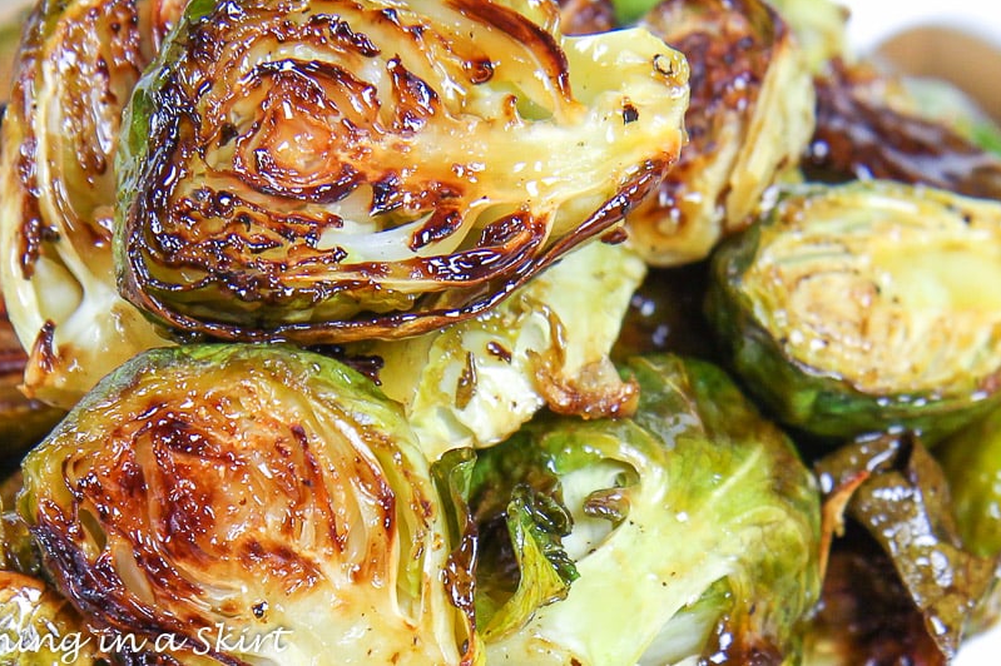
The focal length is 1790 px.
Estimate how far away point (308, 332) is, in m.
0.124
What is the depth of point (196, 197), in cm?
12.0
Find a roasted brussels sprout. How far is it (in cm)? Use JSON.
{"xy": [377, 149], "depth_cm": 12.1}
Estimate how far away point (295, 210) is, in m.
0.120
